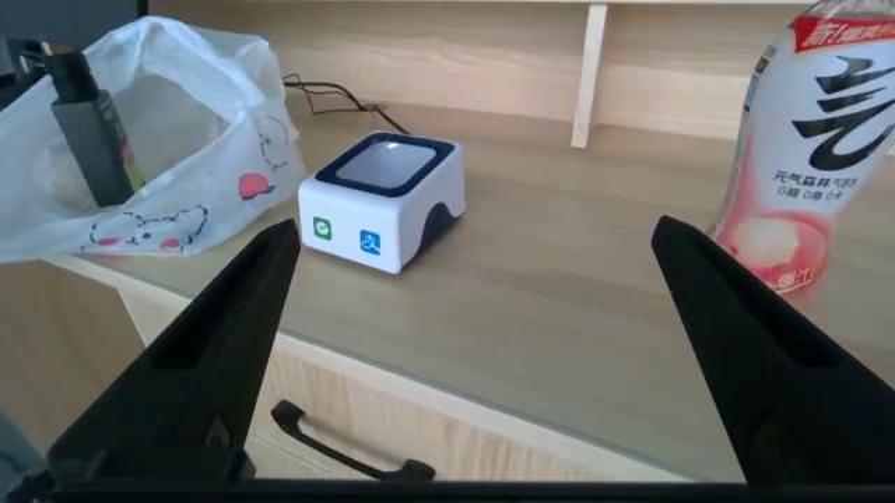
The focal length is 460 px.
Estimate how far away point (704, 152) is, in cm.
53.3
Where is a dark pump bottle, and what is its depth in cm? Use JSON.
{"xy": [86, 119], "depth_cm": 41.2}
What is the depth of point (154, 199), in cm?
37.7
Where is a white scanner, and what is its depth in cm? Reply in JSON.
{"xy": [381, 200], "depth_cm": 32.3}
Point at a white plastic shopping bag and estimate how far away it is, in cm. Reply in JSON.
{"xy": [183, 182], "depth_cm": 38.9}
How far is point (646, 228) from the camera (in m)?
0.40
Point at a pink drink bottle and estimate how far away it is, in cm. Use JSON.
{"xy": [820, 140], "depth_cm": 21.3}
